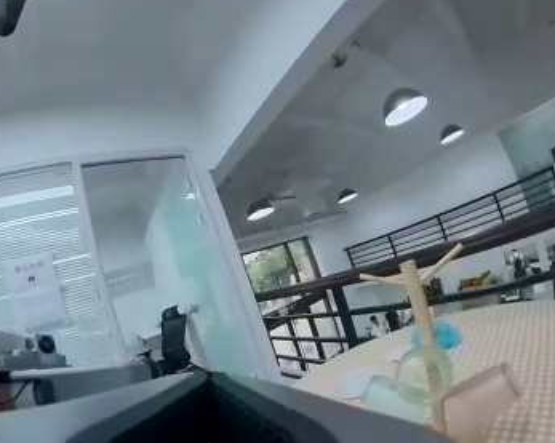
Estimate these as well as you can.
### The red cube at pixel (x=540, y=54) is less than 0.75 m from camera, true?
I can't see the red cube here.

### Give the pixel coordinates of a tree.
(x=423, y=317)

